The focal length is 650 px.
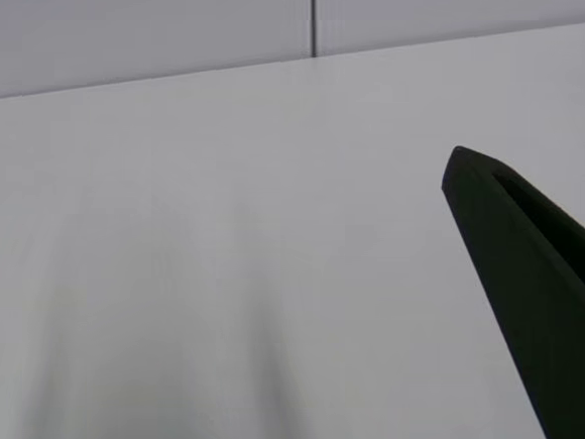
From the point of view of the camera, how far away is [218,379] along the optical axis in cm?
32.7

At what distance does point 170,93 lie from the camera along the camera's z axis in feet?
1.84

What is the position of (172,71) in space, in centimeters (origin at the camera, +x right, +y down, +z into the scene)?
(-11.0, -13.6, 58.5)

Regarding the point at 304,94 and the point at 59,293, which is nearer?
the point at 59,293

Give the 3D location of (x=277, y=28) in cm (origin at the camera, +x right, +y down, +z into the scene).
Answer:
(-1.5, -16.9, 57.9)

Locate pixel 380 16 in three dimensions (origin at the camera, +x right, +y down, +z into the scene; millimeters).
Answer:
(74, -178, 590)

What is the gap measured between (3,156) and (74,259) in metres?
0.15

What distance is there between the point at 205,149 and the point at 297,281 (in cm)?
15.5

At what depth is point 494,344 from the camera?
345 millimetres

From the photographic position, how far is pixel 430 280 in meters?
0.38

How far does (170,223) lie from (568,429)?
0.35 meters

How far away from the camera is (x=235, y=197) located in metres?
0.44

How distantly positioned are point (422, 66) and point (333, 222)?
0.22 m

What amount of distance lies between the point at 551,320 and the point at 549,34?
0.56 m

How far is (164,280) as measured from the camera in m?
0.38

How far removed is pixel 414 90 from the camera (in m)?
0.55

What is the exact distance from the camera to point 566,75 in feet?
1.80

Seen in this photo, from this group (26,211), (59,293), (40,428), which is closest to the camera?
(40,428)

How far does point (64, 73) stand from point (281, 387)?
1.247 ft

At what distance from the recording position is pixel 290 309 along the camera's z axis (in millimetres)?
364

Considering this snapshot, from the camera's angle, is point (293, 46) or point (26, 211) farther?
point (293, 46)

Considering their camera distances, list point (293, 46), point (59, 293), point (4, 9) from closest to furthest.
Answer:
point (59, 293)
point (4, 9)
point (293, 46)

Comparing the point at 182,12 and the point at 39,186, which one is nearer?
the point at 39,186
